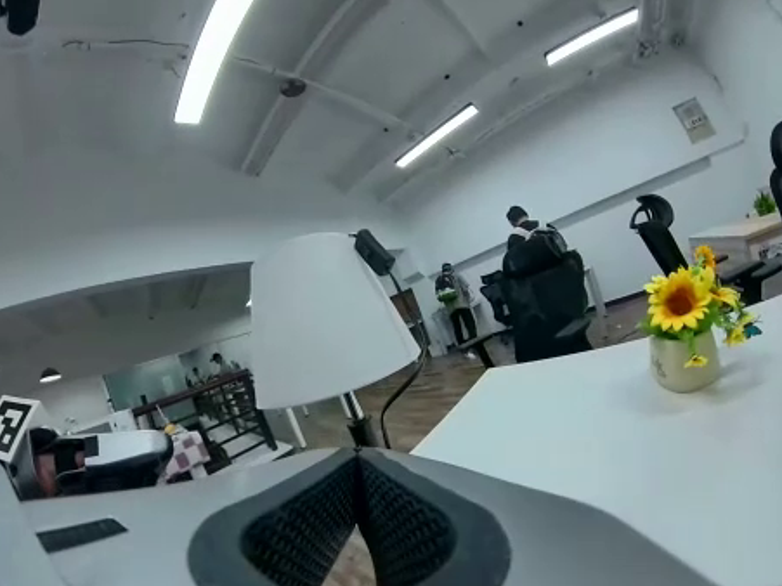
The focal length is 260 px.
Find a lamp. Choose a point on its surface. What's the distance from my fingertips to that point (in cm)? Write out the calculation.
Where the fingertips would meet: at (342, 448), depth ≈ 10.7 cm
Lamp: at (323, 321), depth ≈ 24.9 cm
Ahead = object depth - fingertip depth = 24.9 - 10.7 = 14.2 cm
Right of the fingertips ≈ -2.7 cm
Down from the fingertips ≈ -5.6 cm
Distance = √(ahead² + right² + down²) = √(14.2² + (-2.7)² + (-5.6)²) = 15.5 cm
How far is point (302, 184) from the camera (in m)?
3.462
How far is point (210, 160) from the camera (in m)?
2.652
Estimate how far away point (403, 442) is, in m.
1.986
